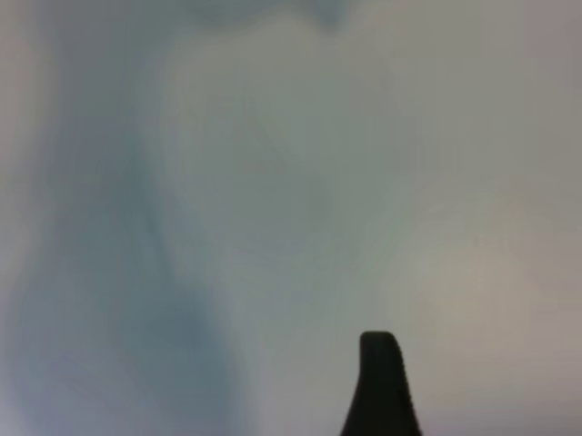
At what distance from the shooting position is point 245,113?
217 millimetres

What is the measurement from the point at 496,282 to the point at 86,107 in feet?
0.707

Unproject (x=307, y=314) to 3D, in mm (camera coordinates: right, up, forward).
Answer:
(6, -57, 247)

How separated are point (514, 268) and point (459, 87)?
0.309ft

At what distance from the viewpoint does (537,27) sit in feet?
0.658

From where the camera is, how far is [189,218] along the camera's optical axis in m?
0.234

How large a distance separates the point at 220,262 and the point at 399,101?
0.118 m

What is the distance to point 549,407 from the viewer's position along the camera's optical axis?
25.8cm

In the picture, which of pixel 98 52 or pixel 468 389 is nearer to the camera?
pixel 98 52

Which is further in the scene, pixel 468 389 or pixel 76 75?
pixel 468 389

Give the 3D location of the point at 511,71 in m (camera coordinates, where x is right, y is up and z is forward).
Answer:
(0.094, 0.059, 0.206)

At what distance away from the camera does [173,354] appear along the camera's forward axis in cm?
25.9

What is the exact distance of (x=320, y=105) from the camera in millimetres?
215

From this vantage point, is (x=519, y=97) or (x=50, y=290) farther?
(x=50, y=290)

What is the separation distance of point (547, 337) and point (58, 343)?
0.261m

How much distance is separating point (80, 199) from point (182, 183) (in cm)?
5.2

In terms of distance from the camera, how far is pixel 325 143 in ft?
0.720

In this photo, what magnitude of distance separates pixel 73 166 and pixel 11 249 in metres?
0.059

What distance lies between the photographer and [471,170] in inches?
8.67

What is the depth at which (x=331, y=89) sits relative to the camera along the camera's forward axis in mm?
212

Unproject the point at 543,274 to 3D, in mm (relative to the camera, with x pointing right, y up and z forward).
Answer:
(122, -34, 234)
